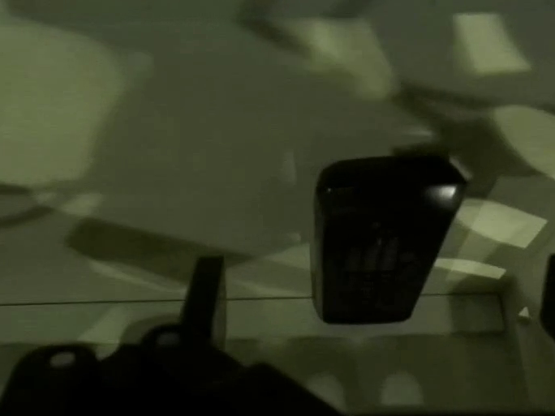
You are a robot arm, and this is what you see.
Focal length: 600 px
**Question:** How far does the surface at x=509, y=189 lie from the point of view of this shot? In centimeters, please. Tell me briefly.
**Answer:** About 23.8 cm from the camera.

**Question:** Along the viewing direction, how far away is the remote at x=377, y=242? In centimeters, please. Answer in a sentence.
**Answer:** It's 23.7 cm away.

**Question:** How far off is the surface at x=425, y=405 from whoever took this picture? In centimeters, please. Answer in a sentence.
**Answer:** The camera is 33.3 cm from the surface at x=425, y=405.

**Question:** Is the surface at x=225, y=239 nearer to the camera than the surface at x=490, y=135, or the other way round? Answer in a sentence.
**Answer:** The surface at x=490, y=135 is closer.

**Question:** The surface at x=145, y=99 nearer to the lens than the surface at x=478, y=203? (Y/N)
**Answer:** Y

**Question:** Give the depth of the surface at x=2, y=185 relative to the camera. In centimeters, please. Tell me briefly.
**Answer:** Roughly 22.9 cm from the viewpoint.

